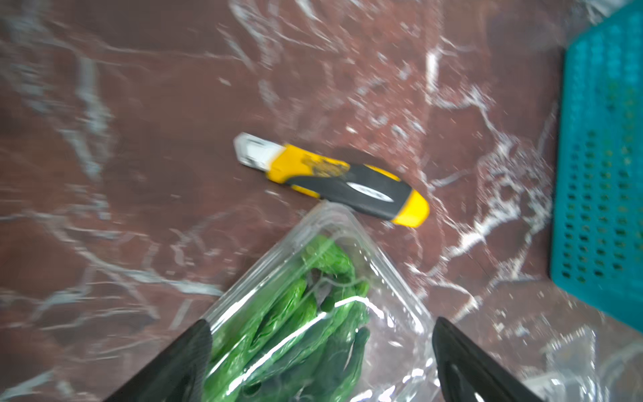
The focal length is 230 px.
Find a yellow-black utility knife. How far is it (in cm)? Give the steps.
Pixel: (360, 186)
Edge pixels: (234, 146), (429, 209)
Size in the image = sqrt((429 - 234)^2 + (209 - 146)^2) = 205 px
True size: about 16.2 cm
Distance from the camera = focal length * true size / size in the image = 230 * 16.2 / 205 = 18.2 cm
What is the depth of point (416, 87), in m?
0.21
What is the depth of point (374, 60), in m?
0.20
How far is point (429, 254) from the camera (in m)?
0.22
